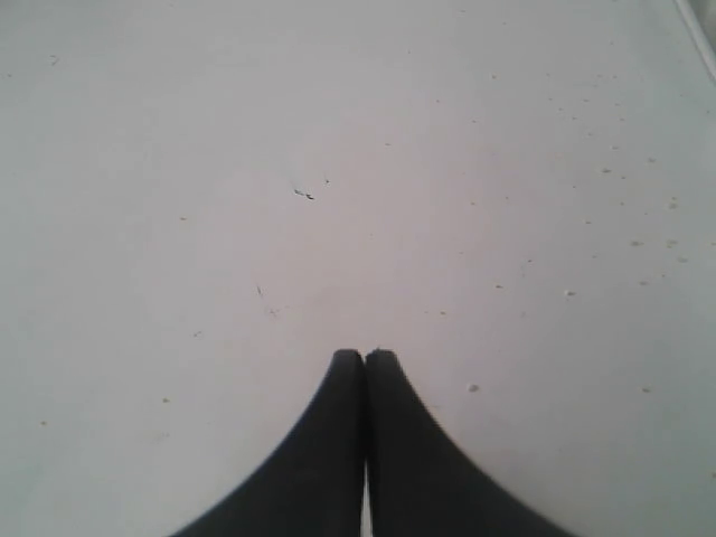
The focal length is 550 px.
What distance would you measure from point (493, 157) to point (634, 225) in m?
0.085

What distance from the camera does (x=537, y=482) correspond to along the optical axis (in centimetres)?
20.4

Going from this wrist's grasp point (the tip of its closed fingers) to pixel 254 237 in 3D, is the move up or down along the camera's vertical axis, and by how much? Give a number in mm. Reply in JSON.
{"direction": "up", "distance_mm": 35}

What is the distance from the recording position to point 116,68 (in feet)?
1.380

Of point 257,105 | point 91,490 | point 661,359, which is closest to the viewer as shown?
point 91,490

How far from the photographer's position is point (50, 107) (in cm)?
39.0

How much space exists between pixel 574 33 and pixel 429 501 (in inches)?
16.69

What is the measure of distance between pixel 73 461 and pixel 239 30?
0.344m

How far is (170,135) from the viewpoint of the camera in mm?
360

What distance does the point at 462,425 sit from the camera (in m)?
0.220

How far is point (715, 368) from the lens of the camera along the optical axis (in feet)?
0.756

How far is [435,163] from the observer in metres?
0.326

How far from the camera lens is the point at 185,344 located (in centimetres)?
25.3

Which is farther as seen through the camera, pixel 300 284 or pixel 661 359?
pixel 300 284

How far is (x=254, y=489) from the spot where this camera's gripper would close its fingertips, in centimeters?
5.3

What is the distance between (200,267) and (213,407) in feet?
0.258

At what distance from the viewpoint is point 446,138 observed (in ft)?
1.123

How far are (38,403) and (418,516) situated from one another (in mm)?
230

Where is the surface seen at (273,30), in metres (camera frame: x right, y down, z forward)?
(-0.067, -0.171, 0.444)

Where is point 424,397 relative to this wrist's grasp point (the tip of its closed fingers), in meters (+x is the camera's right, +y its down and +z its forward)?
(0.026, 0.032, 0.109)

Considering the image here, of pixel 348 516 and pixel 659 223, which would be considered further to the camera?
pixel 659 223

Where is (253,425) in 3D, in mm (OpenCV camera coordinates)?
(-42, 74, 226)

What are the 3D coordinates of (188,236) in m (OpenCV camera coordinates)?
(-0.091, -0.004, 0.299)

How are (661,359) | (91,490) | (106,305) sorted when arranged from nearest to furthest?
(91,490) → (661,359) → (106,305)

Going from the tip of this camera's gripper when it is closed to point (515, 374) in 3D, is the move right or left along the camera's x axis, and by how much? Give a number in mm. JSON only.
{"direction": "right", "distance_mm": 65}

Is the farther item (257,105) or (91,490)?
(257,105)
